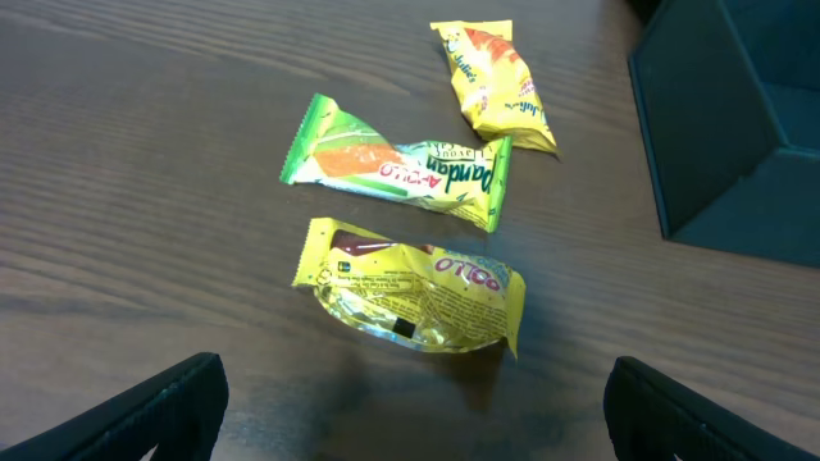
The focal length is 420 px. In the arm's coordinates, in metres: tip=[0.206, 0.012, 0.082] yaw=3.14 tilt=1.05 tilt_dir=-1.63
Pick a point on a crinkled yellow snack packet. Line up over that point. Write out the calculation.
Crinkled yellow snack packet: pixel (428, 296)
Spot straight below the gripper: (386, 436)
Offset right in the picture ≈ 0.015 m
Offset up in the picture ≈ 0.054 m
Picture right, in the arm's axes = (cos(yaw), sin(yaw)) = (cos(3.14), sin(3.14)) = (-1.000, 0.002)
Picture up, in the arm's axes = (-sin(yaw), cos(yaw)) = (-0.002, -1.000)
Move = offset right × picture right + offset up × picture up = 0.015 × (-1.000, 0.002) + 0.054 × (-0.002, -1.000) = (-0.015, -0.054) m
Goal = tip + move = (0.206, 0.012) + (-0.015, -0.054) = (0.191, -0.042) m
Length of the move = √((-0.015)² + (-0.054)²) = 0.056 m
Lined up to begin with (within 0.02 m)? 0.056 ≥ 0.02, so no
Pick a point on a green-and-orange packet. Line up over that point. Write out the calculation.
Green-and-orange packet: pixel (442, 177)
Spot straight below the gripper: (386, 436)
Offset right in the picture ≈ 0.024 m
Offset up in the picture ≈ 0.123 m
Picture right, in the arm's axes = (cos(yaw), sin(yaw)) = (cos(3.14), sin(3.14)) = (-1.000, 0.002)
Picture up, in the arm's axes = (-sin(yaw), cos(yaw)) = (-0.002, -1.000)
Move = offset right × picture right + offset up × picture up = 0.024 × (-1.000, 0.002) + 0.123 × (-0.002, -1.000) = (-0.024, -0.123) m
Goal = tip + move = (0.206, 0.012) + (-0.024, -0.123) = (0.182, -0.111) m
Length of the move = √((-0.024)² + (-0.123)²) = 0.125 m
Lined up to begin with (within 0.02 m)? 0.125 ≥ 0.02, so no
